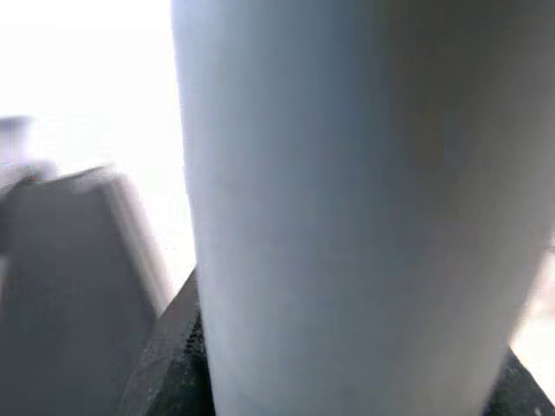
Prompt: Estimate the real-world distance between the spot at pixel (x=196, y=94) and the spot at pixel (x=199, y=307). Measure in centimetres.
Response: roughly 4 centimetres

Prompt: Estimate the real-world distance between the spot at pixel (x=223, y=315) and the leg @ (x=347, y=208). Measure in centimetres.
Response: roughly 3 centimetres

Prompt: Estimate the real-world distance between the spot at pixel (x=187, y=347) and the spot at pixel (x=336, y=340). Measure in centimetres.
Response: roughly 3 centimetres

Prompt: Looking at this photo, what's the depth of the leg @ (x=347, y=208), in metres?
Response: The camera is 0.05 metres from the leg @ (x=347, y=208).

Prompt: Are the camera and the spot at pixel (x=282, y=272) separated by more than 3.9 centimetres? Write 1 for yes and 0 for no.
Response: 1

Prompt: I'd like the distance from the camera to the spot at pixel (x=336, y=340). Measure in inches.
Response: It's about 2 inches away.

